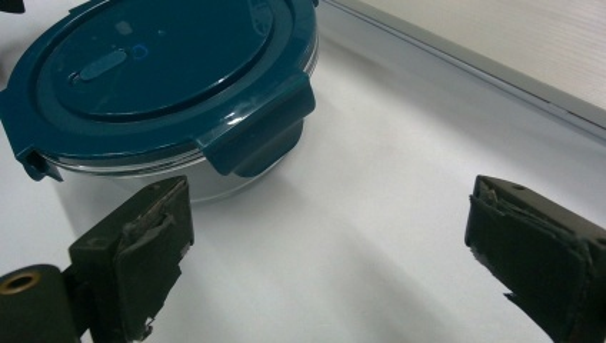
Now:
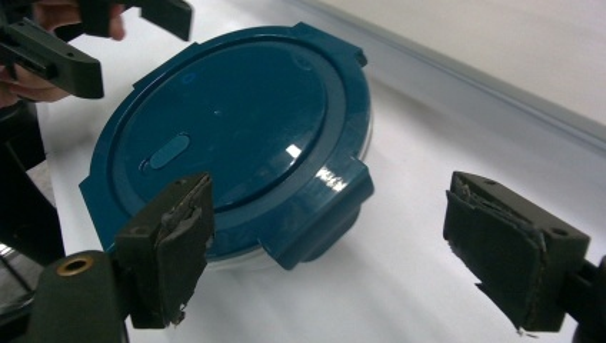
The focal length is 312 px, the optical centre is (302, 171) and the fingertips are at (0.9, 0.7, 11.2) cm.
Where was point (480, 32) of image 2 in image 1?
out of view
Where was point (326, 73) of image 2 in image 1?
[277, 3]
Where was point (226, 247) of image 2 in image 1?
[152, 143]
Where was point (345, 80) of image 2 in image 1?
[294, 9]
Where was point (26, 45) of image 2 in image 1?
out of view
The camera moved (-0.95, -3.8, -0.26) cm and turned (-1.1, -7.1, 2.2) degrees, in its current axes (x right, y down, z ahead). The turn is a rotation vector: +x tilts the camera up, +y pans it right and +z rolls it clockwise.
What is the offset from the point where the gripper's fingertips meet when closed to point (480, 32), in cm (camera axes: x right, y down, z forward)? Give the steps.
Same point in image 1: out of view, so can't triangulate
Depth by eye ~ 22.1 cm
Right of the camera ~ 12.8 cm
Down from the camera ~ -10.0 cm
Offset = (right, down, depth) - fingertips = (12.8, -10.0, 22.1) - (0.9, 0.7, 11.2) = (11.9, -10.7, 10.9) cm
Between the fingers? no
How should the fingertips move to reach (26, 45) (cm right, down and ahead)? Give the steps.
Same point in image 1: out of view, so can't triangulate
Depth by eye ~ 14.6 cm
Right of the camera = (x - centre x) * depth / focal length = (26 - 302) * 14.6 / 312 = -12.9 cm
Down from the camera = (y - centre y) * depth / focal length = (45 - 171) * 14.6 / 312 = -5.9 cm
Offset = (right, down, depth) - fingertips = (-12.9, -5.9, 14.6) - (0.9, 0.7, 11.2) = (-13.8, -6.6, 3.4) cm
Between the fingers? no
